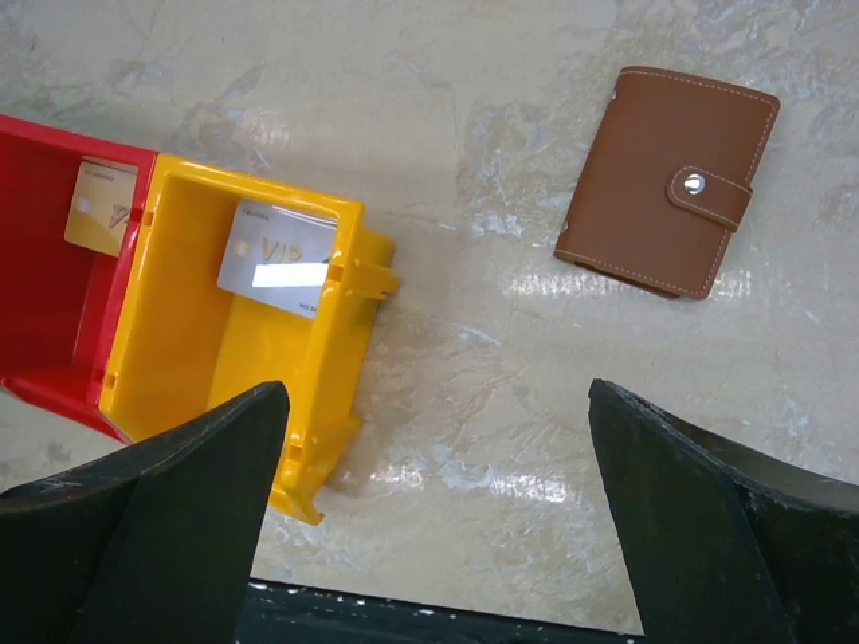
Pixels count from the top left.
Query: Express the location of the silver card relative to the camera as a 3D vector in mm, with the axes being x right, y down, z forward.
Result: (-94, -42, 304)
